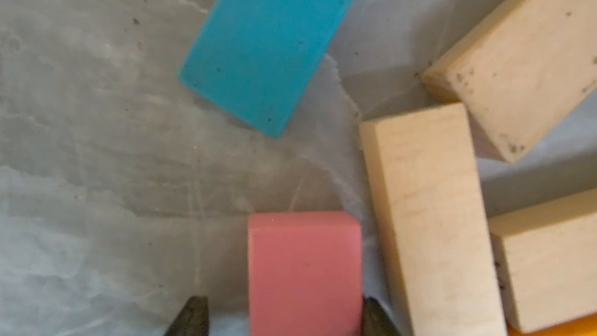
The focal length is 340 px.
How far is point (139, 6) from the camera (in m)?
0.095
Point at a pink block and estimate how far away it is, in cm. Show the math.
Position in the image: (303, 248)
Edges: (250, 326), (360, 325)
Span in pixels = √((360 - 250)² + (326 - 325)²) = 110 px
Actual span ≈ 2.7 cm
Distance from the camera = focal length × actual span / span in pixels = 340 × 2.7 / 110 = 8.3 cm
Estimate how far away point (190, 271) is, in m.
0.097
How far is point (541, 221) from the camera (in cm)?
9.4
